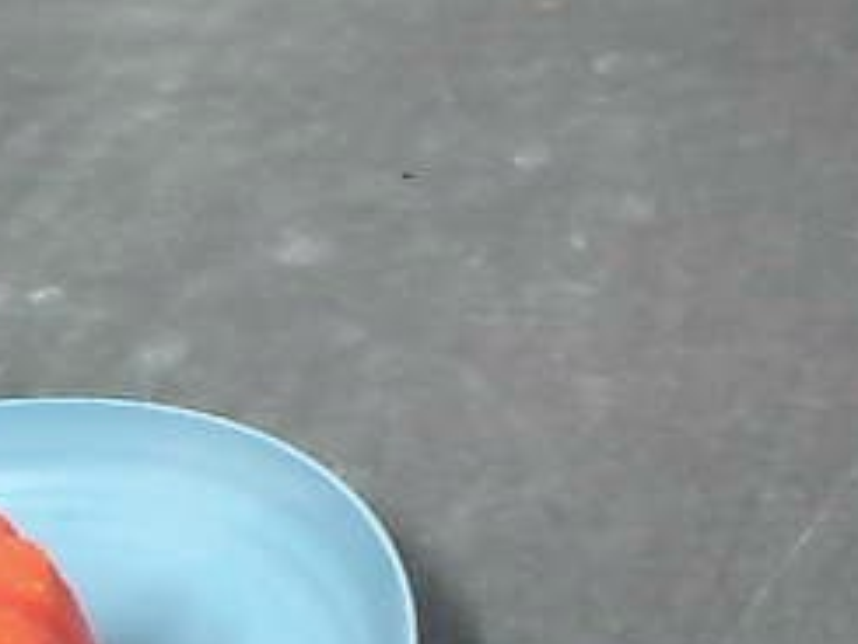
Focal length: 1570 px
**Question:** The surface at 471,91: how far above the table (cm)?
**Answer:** 0.0 cm

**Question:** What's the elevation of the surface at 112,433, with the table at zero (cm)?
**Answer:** 2.1 cm

